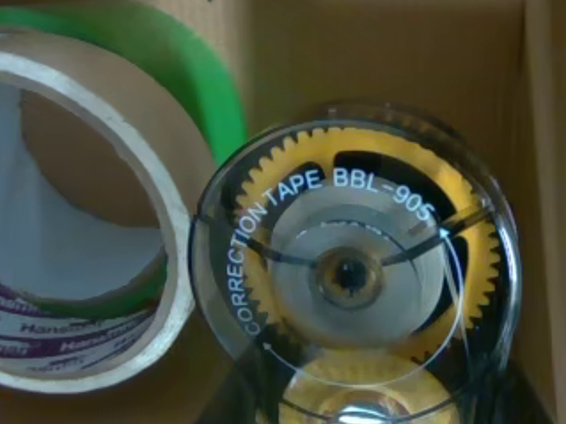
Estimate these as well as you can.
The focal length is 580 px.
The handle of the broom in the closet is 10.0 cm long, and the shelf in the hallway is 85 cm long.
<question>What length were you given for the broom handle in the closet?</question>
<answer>The broom handle is 10.0 cm long.</answer>
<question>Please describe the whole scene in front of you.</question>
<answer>A transparent correction tape dispenser with yellow gears and white lettering takes up the middle and right of the view. To its left is a tan roll of tape with printing inside its core, partly covering a green roll. Brown cardboard is visible behind them and along the right side.</answer>
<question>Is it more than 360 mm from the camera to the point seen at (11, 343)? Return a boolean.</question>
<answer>False</answer>
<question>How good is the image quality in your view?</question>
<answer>The picture is a little soft and grainy, but the large lettering is readable.</answer>
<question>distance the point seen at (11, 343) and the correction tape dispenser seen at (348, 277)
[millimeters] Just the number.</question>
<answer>124</answer>
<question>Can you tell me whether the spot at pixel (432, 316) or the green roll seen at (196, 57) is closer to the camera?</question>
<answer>spot at pixel (432, 316)</answer>
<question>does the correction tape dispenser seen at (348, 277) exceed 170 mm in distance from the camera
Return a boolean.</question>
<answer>False</answer>
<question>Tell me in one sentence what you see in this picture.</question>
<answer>A clear correction tape dispenser with yellow gears is in front of a brown cardboard surface, next to a tan tape roll and a green roll.</answer>
